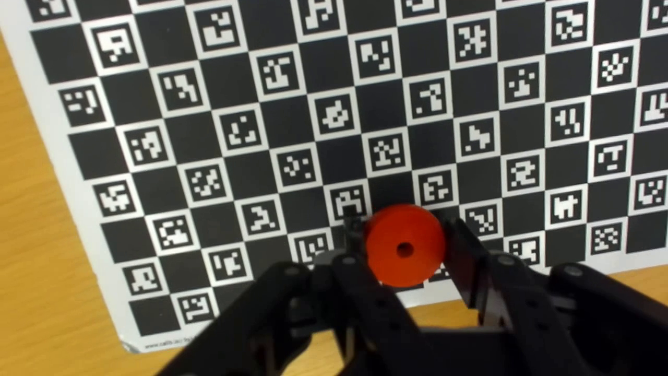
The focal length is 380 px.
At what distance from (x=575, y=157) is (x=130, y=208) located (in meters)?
0.199

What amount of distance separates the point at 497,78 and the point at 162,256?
0.166 meters

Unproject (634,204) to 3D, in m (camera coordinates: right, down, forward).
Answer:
(0.141, 0.007, 0.180)

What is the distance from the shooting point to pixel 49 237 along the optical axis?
0.181m

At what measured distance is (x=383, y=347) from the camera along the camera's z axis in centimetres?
8.0

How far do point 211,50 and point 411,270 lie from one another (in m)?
0.122

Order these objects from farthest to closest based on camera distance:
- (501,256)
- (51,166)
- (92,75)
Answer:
(51,166)
(92,75)
(501,256)

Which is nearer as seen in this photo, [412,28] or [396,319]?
[396,319]

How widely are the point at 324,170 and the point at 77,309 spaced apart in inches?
5.58

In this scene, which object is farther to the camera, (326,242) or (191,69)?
(326,242)

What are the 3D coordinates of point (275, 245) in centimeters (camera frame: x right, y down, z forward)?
(-2.8, 2.5, 17.6)

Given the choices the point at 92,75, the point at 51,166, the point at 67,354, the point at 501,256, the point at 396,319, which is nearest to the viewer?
the point at 396,319

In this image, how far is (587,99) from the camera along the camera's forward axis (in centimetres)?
16.5

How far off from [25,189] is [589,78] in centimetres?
25.4

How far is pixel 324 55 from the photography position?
15.4cm

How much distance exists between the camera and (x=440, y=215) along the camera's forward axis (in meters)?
0.176

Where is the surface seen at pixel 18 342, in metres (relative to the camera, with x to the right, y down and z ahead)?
(-0.159, 0.077, 0.192)

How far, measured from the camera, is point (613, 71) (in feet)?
0.532

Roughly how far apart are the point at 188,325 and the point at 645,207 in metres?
0.225

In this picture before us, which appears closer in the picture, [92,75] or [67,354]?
[92,75]

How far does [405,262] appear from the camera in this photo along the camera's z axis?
164 mm

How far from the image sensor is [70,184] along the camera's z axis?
0.535 feet

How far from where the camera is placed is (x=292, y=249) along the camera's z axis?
177mm
